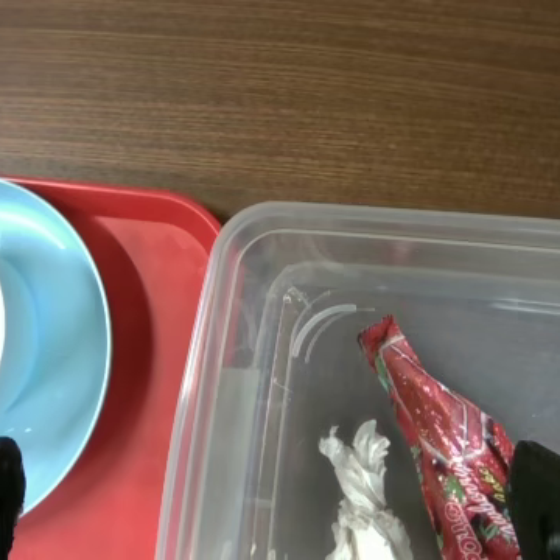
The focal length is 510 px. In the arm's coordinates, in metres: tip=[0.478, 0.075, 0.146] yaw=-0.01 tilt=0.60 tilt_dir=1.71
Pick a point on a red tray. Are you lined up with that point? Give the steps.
Red tray: pixel (147, 227)
Where the gripper would land if lowered vertically: (297, 403)
Error right in the image ≈ -0.079 m
Error up in the image ≈ 0.088 m
Image right, in the arm's axes = (cos(yaw), sin(yaw)) = (cos(-0.01), sin(-0.01)) = (1.000, -0.010)
Image up, in the arm's axes = (-sin(yaw), cos(yaw)) = (0.010, 1.000)
Move = error right * image right + error up * image up = -0.079 * (1.000, -0.010) + 0.088 * (0.010, 1.000) = (-0.078, 0.089) m
New position = tip + move = (0.478, 0.075) + (-0.078, 0.089) = (0.400, 0.164) m
Distance to move = sqrt((-0.078)^2 + 0.089^2) = 0.118 m
Lined up (within 0.02 m)? 0.118 >= 0.02, so no
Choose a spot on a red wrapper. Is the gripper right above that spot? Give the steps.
Red wrapper: pixel (458, 441)
Where the gripper would land if lowered vertically: (297, 403)
Error right in the image ≈ 0.069 m
Error up in the image ≈ -0.013 m
Image right, in the arm's axes = (cos(yaw), sin(yaw)) = (cos(-0.01), sin(-0.01)) = (1.000, -0.010)
Image up, in the arm's axes = (-sin(yaw), cos(yaw)) = (0.010, 1.000)
Move = error right * image right + error up * image up = 0.069 * (1.000, -0.010) + (-0.013) * (0.010, 1.000) = (0.069, -0.014) m
New position = tip + move = (0.478, 0.075) + (0.069, -0.014) = (0.547, 0.061) m
Distance to move = sqrt(0.069^2 + (-0.014)^2) = 0.070 m
Lined up (within 0.02 m)? 0.070 >= 0.02, so no
